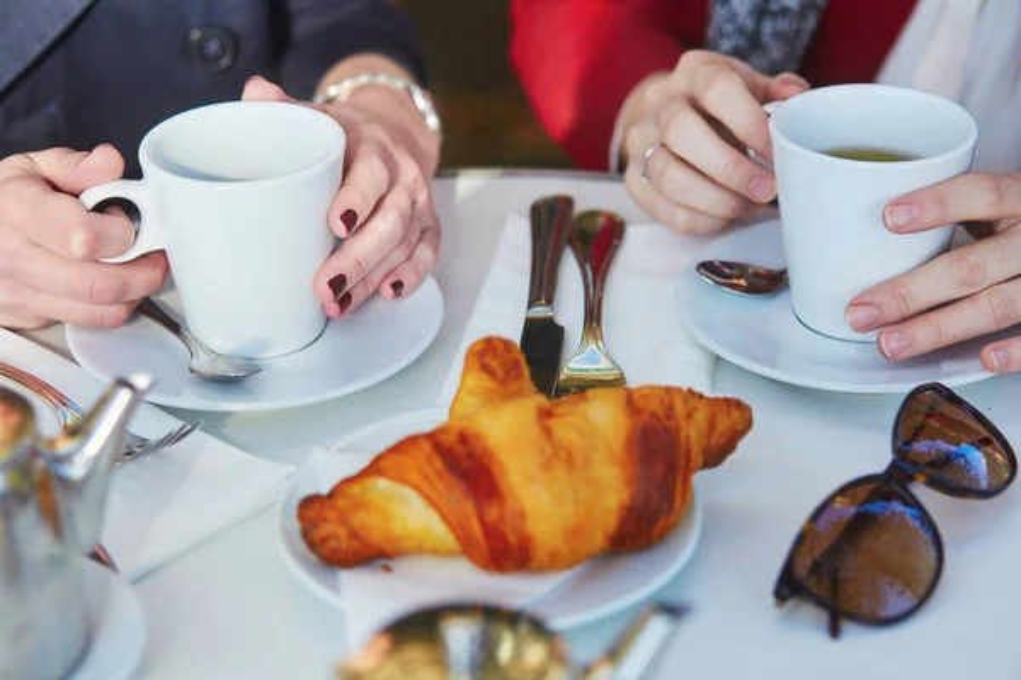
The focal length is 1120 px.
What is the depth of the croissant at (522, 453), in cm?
48.9
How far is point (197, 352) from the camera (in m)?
0.69
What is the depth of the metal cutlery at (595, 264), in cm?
77.0
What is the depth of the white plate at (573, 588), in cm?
49.8
